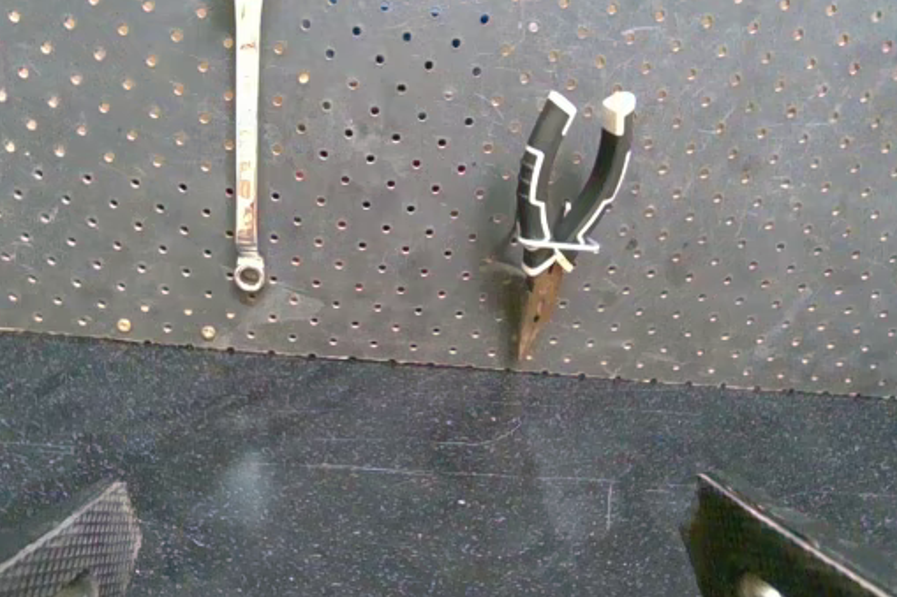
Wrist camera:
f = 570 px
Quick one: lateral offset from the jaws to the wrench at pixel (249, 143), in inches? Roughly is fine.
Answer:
left: 4
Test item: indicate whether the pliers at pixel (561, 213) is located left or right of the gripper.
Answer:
right
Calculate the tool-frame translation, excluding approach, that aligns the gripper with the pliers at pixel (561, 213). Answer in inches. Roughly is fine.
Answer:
right: 3 / down: 1
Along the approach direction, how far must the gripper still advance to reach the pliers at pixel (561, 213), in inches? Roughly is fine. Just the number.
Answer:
10
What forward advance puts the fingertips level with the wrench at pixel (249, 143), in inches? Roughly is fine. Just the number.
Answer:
9
